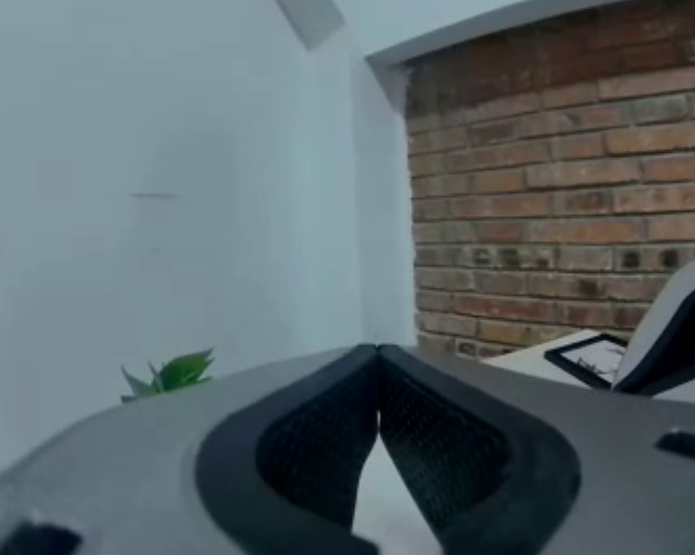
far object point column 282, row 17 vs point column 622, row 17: point column 282, row 17
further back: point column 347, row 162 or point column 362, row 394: point column 347, row 162
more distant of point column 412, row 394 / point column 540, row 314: point column 540, row 314
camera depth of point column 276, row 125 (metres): 0.67
